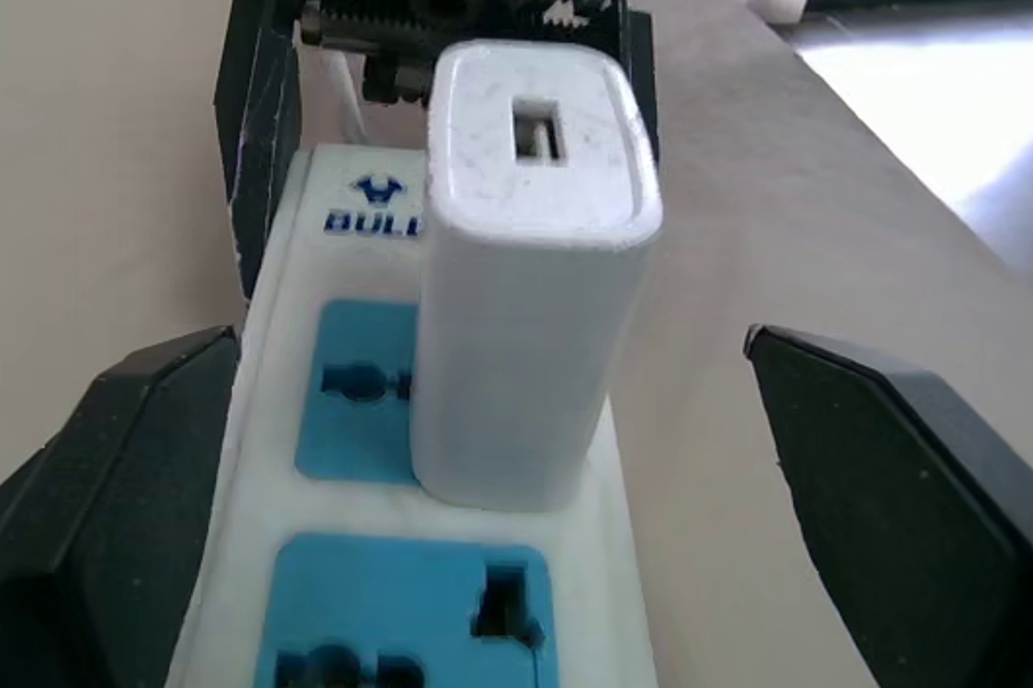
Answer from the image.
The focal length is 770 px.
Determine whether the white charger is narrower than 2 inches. yep
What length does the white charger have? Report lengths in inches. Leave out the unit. 2.5
